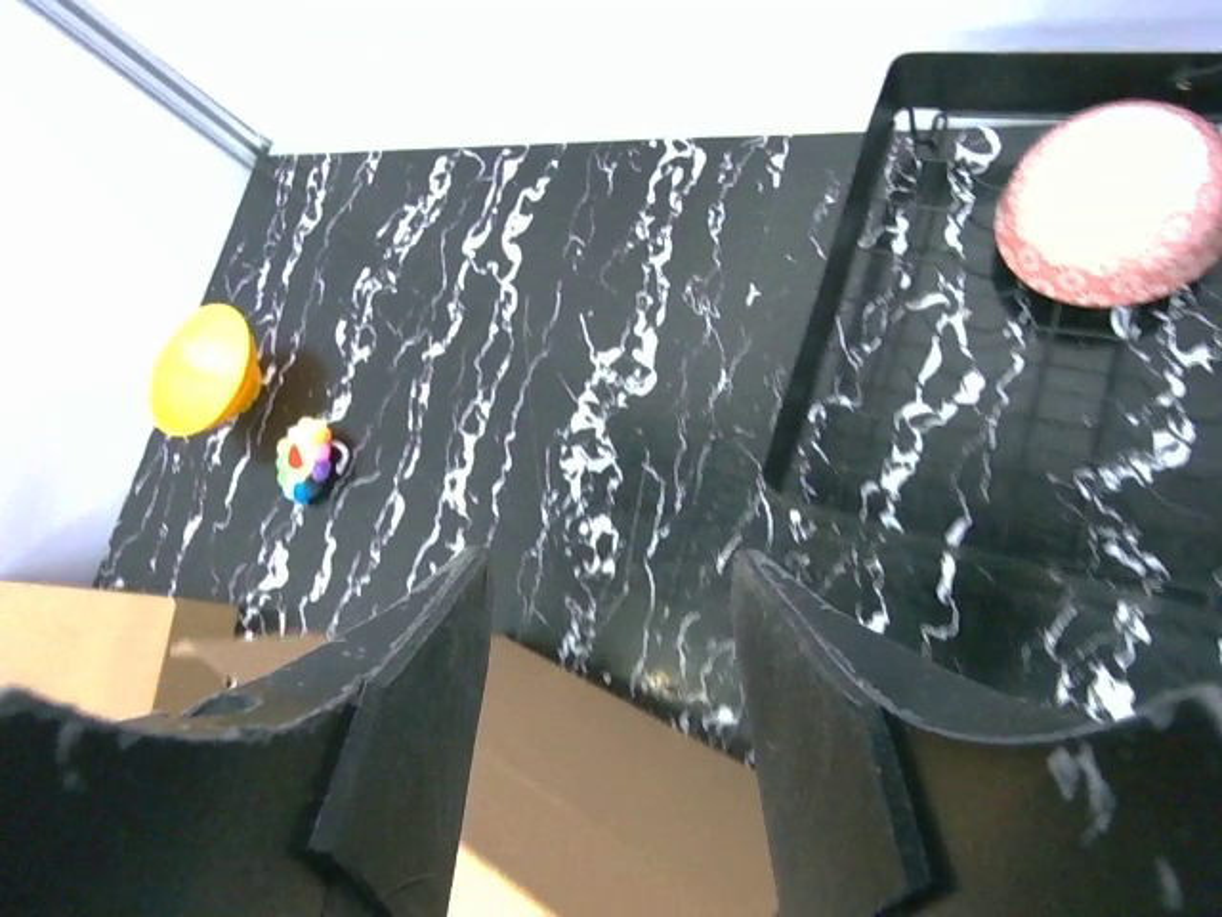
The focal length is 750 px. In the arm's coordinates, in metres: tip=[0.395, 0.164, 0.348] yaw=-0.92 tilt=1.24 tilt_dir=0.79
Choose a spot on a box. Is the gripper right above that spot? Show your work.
Box: pixel (604, 812)
Where the gripper would land: (843, 674)
Gap right in the image ≈ -0.098 m
Gap up in the image ≈ -0.066 m
Image right, in the arm's axes = (cos(yaw), sin(yaw)) = (cos(-0.92), sin(-0.92)) = (0.606, -0.796)
Image up, in the arm's axes = (-sin(yaw), cos(yaw)) = (0.796, 0.606)
Move = gap right · image right + gap up · image up = -0.098 · (0.606, -0.796) + (-0.066) · (0.796, 0.606) = (-0.112, 0.038) m
New position = tip + move = (0.395, 0.164) + (-0.112, 0.038) = (0.283, 0.202) m
Distance to move = √((-0.112)² + 0.038²) = 0.118 m
Lined up (within 0.02 m)? 0.118 ≥ 0.02, so no
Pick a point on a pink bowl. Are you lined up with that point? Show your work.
Pink bowl: pixel (1110, 211)
Where the gripper would land: (843, 674)
Gap right in the image ≈ 0.169 m
Gap up in the image ≈ 0.218 m
Image right, in the arm's axes = (cos(yaw), sin(yaw)) = (cos(-0.92), sin(-0.92)) = (0.606, -0.796)
Image up, in the arm's axes = (-sin(yaw), cos(yaw)) = (0.796, 0.606)
Move = gap right · image right + gap up · image up = 0.169 · (0.606, -0.796) + 0.218 · (0.796, 0.606) = (0.276, -0.002) m
New position = tip + move = (0.395, 0.164) + (0.276, -0.002) = (0.671, 0.162) m
Distance to move = √(0.276² + (-0.002)²) = 0.276 m
Lined up (within 0.02 m)? 0.276 ≥ 0.02, so no
